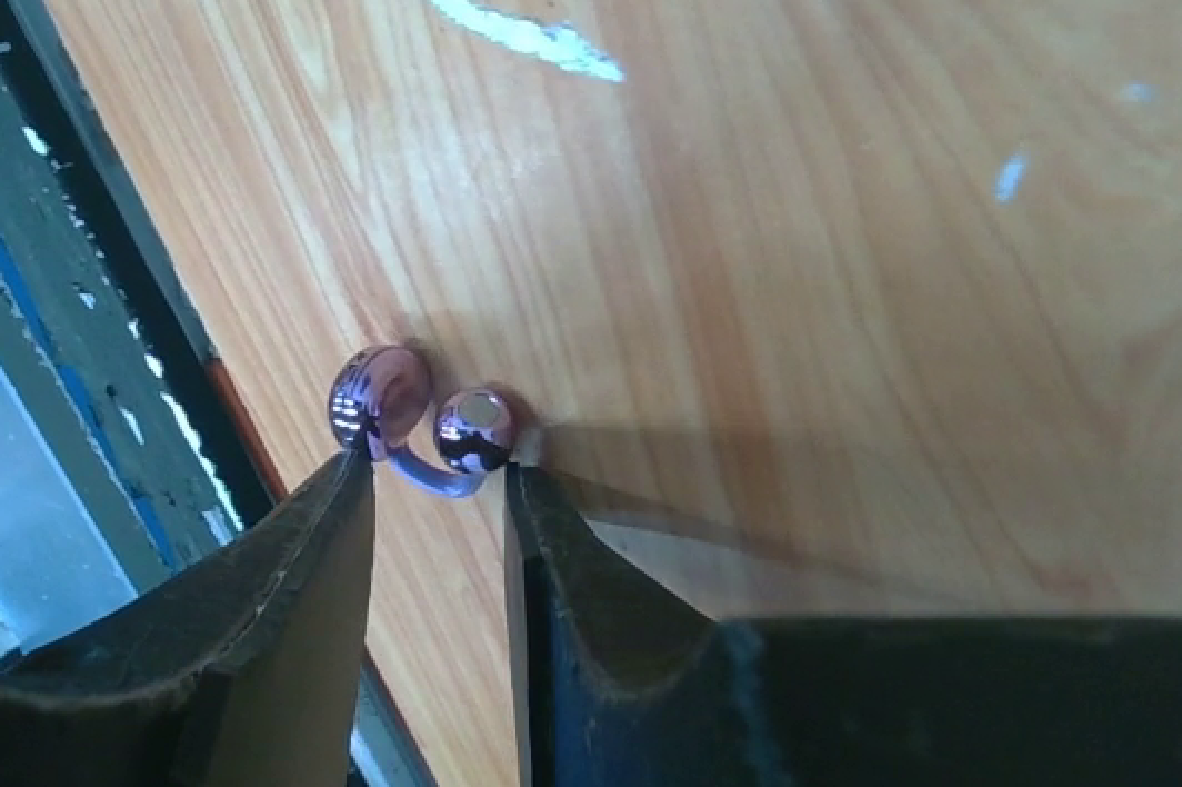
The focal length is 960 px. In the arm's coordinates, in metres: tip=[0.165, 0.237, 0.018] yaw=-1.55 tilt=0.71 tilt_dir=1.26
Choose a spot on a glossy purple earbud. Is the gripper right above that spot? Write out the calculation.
Glossy purple earbud: pixel (383, 385)
Going straight down, the gripper lands at: (447, 470)
Gap right in the picture ~ -0.012 m
Gap up in the picture ~ 0.012 m
Picture right, in the arm's axes = (cos(yaw), sin(yaw)) = (cos(-1.55), sin(-1.55)) = (0.021, -1.000)
Picture up, in the arm's axes = (-sin(yaw), cos(yaw)) = (1.000, 0.021)
Move = gap right * picture right + gap up * picture up = -0.012 * (0.021, -1.000) + 0.012 * (1.000, 0.021) = (0.012, 0.012) m
New position = tip + move = (0.165, 0.237) + (0.012, 0.012) = (0.177, 0.249) m
Distance to move = sqrt(0.012**2 + 0.012**2) = 0.017 m
Lined up (within 0.02 m)? 0.017 < 0.02, so yes
